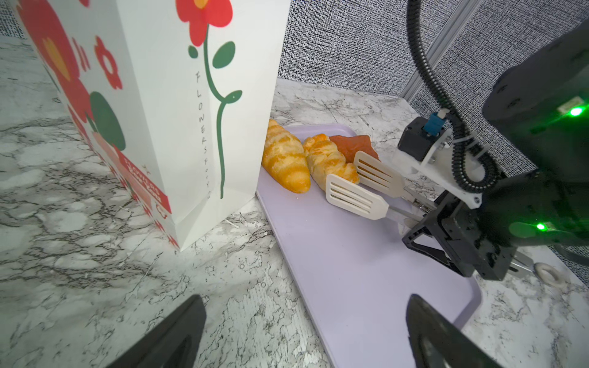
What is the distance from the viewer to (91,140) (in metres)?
0.215

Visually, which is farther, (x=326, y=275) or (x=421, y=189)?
(x=421, y=189)

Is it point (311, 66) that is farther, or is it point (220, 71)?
point (311, 66)

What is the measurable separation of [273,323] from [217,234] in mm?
111

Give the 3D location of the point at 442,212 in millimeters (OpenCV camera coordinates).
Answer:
(136, 22, 203)

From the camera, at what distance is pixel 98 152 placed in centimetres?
22.7

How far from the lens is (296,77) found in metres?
0.566

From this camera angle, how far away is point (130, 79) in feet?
0.312

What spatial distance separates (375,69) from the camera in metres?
0.662

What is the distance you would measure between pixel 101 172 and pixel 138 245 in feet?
0.341

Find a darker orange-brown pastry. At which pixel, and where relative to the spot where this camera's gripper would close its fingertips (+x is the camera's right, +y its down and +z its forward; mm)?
[353, 145], offset (91, -123, 274)

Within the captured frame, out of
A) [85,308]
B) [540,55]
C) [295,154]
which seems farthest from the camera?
[295,154]

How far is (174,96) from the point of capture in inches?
4.64

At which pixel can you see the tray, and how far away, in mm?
(350, 270), 269 mm

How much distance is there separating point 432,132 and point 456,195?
0.061 m

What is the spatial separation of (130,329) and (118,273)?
50 mm

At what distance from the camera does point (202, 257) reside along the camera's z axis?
0.223m

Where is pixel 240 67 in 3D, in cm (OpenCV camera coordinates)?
(-4.5, -8.2, 14.9)

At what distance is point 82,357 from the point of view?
0.513ft
